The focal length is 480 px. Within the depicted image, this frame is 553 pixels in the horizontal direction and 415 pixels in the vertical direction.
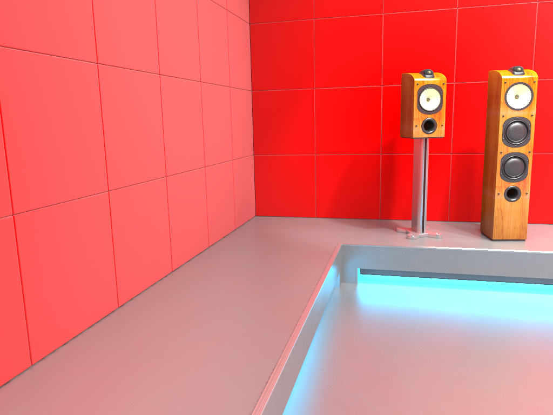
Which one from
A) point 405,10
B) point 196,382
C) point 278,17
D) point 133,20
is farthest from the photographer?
point 278,17

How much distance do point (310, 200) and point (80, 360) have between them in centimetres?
246

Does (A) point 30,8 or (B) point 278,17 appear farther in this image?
(B) point 278,17

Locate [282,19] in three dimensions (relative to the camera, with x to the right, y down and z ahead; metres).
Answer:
(0.04, -1.41, 3.60)

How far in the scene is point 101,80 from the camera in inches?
74.1

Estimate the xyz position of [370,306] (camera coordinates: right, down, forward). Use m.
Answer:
(0.52, 0.54, 2.64)

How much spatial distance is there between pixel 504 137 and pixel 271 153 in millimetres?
1690

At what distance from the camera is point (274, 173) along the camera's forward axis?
3830mm

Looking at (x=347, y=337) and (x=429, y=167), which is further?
(x=429, y=167)

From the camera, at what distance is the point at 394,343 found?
2.20 m

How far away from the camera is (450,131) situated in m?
3.45

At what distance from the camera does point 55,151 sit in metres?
1.64

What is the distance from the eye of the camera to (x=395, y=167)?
11.8 ft

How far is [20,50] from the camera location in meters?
1.48

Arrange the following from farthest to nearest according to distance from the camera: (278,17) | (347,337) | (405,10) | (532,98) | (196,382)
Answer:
(278,17), (405,10), (532,98), (347,337), (196,382)

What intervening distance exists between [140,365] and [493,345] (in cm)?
155

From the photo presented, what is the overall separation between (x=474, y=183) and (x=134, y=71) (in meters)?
2.50

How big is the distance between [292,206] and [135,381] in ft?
8.24

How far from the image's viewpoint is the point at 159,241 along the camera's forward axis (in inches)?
92.9

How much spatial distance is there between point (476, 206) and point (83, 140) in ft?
9.11

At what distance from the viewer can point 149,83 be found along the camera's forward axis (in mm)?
2236

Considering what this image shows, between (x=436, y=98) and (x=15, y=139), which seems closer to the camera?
(x=15, y=139)

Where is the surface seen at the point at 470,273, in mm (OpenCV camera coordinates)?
(1143, 386, 2819)
